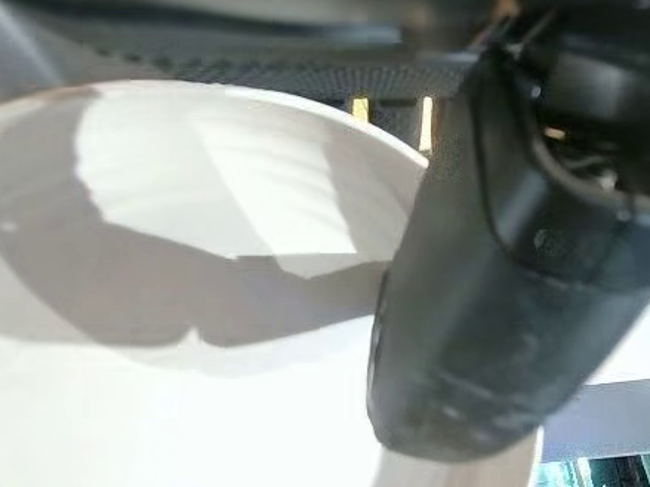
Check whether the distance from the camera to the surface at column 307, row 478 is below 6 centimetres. no
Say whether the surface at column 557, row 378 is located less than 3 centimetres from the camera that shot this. no
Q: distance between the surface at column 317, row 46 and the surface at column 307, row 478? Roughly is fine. The straight-line distance between the surface at column 317, row 46 and the surface at column 307, row 478 is 11 centimetres.
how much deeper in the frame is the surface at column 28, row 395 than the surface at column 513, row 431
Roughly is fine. Seen from the camera, the surface at column 28, row 395 lies further off than the surface at column 513, row 431 by about 4 centimetres.
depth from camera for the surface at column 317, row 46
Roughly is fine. Seen from the camera, the surface at column 317, row 46 lies at a depth of 8 centimetres.
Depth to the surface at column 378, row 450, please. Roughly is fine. The surface at column 378, row 450 appears at a camera distance of 13 centimetres.
